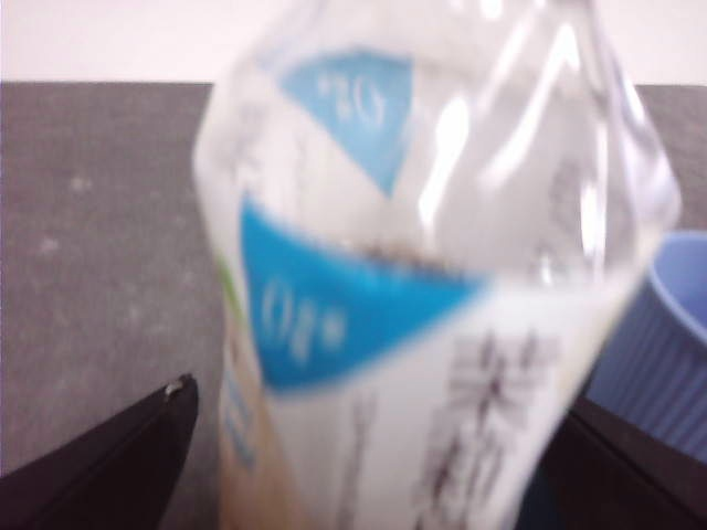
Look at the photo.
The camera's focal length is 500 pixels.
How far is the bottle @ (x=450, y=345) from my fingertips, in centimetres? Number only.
5.7
